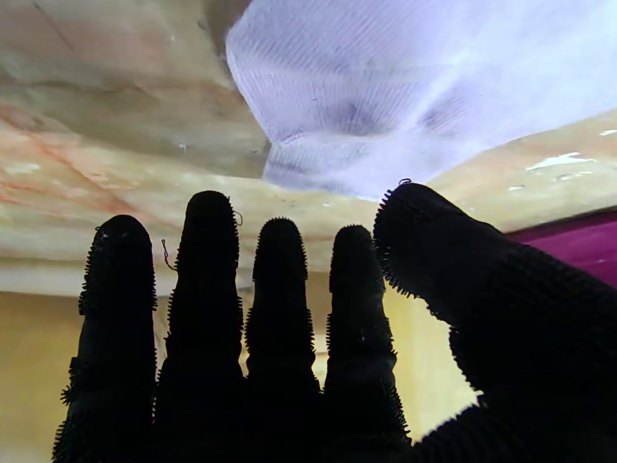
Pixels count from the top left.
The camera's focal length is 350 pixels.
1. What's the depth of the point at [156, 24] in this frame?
7.0 centimetres
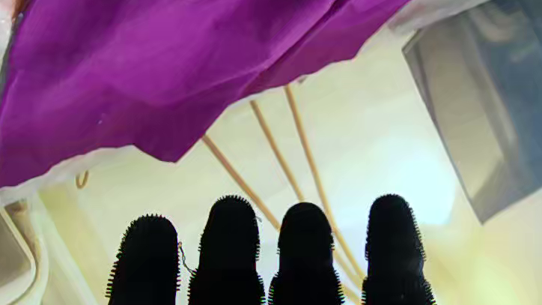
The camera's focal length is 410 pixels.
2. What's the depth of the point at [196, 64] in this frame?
33.1 centimetres
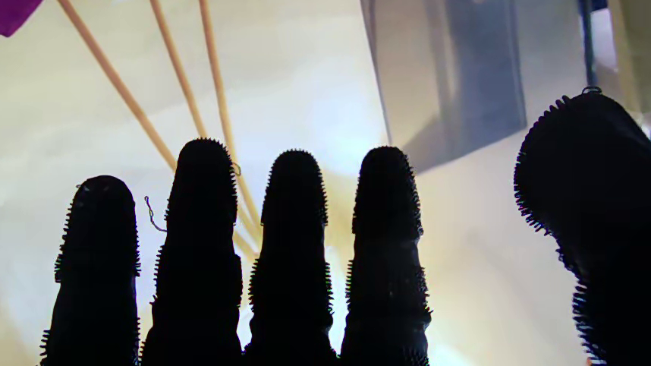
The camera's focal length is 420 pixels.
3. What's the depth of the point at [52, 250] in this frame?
42.3 centimetres
